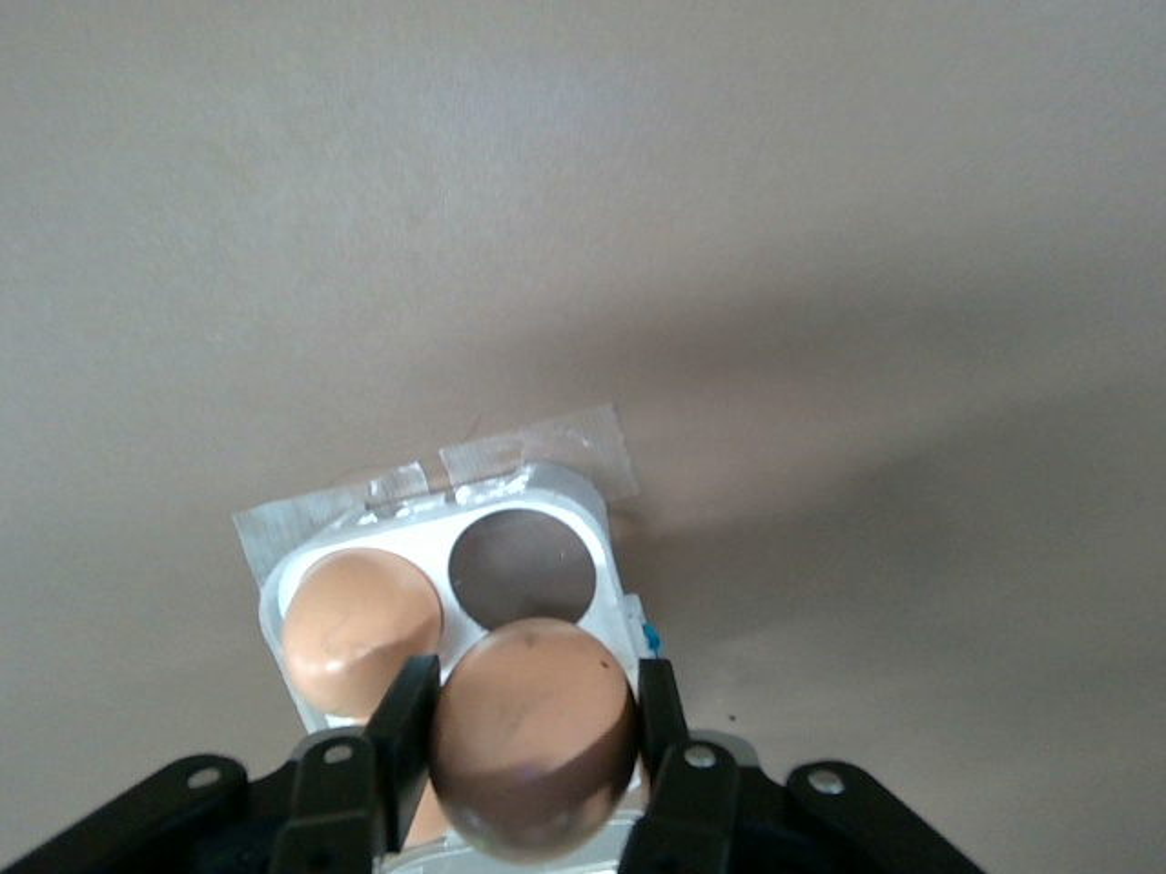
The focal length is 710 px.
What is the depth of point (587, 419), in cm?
21.7
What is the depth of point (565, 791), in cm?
12.8
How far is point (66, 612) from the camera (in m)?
0.24
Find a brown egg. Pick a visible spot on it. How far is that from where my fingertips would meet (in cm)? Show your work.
Where the fingertips would meet: pixel (540, 696), depth ~ 16.4 cm
Brown egg: pixel (361, 610), depth ~ 18.4 cm
Forward = object depth - fingertip depth = 18.4 - 16.4 = 2.0 cm
Right of the fingertips ~ -4.8 cm
Down from the fingertips ~ -1.5 cm
Straight-line distance = sqrt(forward**2 + right**2 + down**2) = sqrt(2.0**2 + (-4.8)**2 + (-1.5)**2) = 5.4 cm
